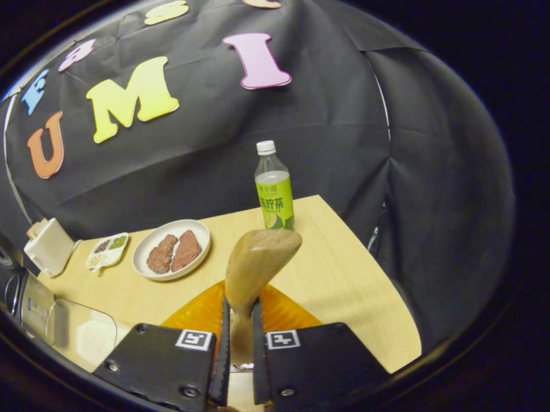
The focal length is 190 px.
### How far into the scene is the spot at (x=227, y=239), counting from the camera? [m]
0.397

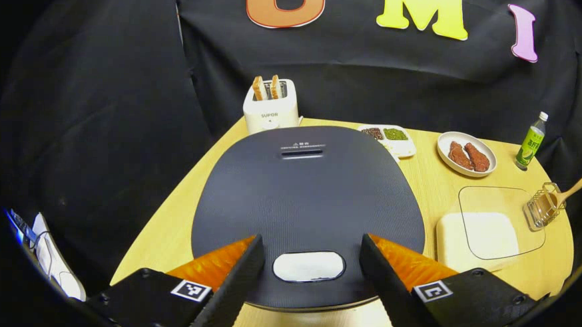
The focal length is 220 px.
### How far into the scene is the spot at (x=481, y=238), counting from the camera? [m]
0.224

